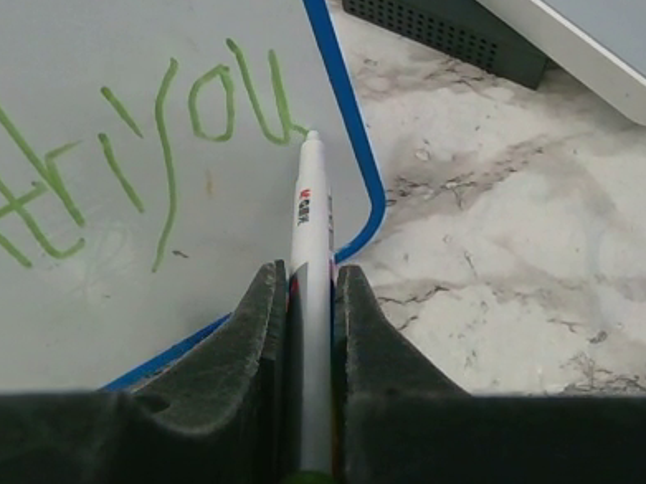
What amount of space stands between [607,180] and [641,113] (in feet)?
0.118

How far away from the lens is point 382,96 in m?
0.288

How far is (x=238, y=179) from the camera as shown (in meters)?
0.201

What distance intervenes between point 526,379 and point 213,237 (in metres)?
0.128

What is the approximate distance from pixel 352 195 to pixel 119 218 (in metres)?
0.079

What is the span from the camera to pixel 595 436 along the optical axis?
3.3 centimetres

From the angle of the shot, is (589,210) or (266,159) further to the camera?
(589,210)

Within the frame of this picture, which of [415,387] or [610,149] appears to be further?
[610,149]

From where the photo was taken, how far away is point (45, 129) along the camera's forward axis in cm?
16.5

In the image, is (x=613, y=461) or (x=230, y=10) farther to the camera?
(x=230, y=10)

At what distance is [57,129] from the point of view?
6.54 inches

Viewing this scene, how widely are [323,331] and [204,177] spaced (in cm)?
9.1

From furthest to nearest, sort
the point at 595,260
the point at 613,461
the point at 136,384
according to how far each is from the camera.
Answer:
the point at 595,260, the point at 136,384, the point at 613,461

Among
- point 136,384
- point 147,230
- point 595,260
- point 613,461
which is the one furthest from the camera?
point 595,260

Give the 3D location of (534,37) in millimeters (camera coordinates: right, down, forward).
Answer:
(87, -84, 258)

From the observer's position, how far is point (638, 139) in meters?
0.272

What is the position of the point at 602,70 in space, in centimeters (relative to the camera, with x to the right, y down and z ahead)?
(10.7, -6.6, 24.0)

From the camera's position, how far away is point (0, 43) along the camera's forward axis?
14.7 cm

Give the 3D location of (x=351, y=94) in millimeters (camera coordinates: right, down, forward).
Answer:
(9, -46, 199)

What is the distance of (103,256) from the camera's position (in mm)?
198

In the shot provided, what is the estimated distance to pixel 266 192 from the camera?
0.209m

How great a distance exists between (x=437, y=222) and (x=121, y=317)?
0.128m
